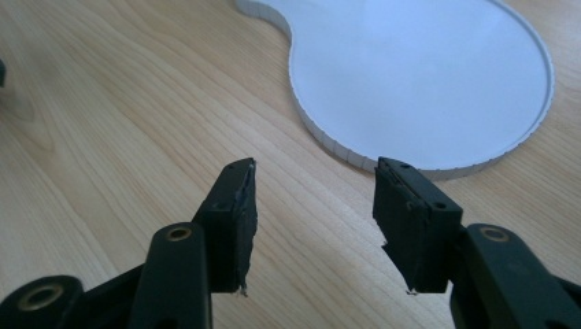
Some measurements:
The surface at (198, 228) lies at roughly 7.0 centimeters from the camera.
Ranking the surface at (214, 119) and the surface at (459, 240) by depth, the farther comes out as the surface at (214, 119).
The camera depth at the surface at (270, 203) is 18.3 centimeters.
The camera is separated from the surface at (191, 169) by 19.9 centimeters.
Looking through the camera, the surface at (92, 198) is about 19.8 centimeters away.
The surface at (292, 230) appears at a camera distance of 17.4 centimeters.
Measured in 3D, the distance from the surface at (270, 203) to the surface at (191, 169) is 6.0 centimeters.
The surface at (214, 119) and the surface at (292, 230) sit about 9.8 centimeters from each other.
